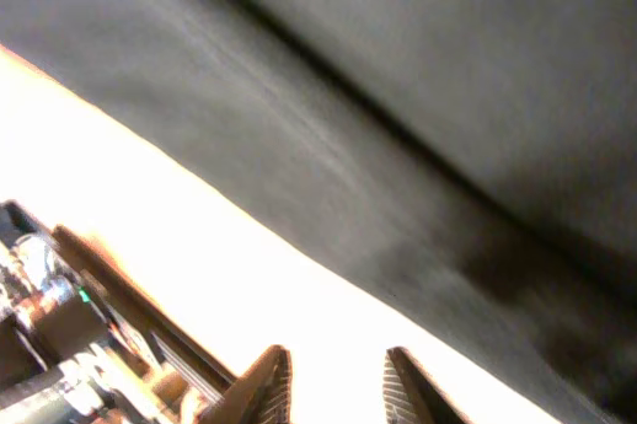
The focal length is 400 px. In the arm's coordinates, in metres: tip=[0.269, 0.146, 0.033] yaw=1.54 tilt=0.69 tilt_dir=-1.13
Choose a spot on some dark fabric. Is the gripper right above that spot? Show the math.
Dark fabric: pixel (272, 161)
Spot straight below the gripper: (417, 264)
Offset right in the picture ~ -0.060 m
Offset up in the picture ~ 0.011 m
Picture right, in the arm's axes = (cos(yaw), sin(yaw)) = (cos(1.54), sin(1.54)) = (0.031, 1.000)
Picture up, in the arm's axes = (-sin(yaw), cos(yaw)) = (-1.000, 0.031)
Move = offset right * picture right + offset up * picture up = -0.060 * (0.031, 1.000) + 0.011 * (-1.000, 0.031) = (-0.013, -0.060) m
Target = tip + move = (0.269, 0.146) + (-0.013, -0.060) = (0.256, 0.086) m
Distance to move = sqrt((-0.013)**2 + (-0.060)**2) = 0.061 m
Lined up (within 0.02 m)? 0.061 >= 0.02, so no
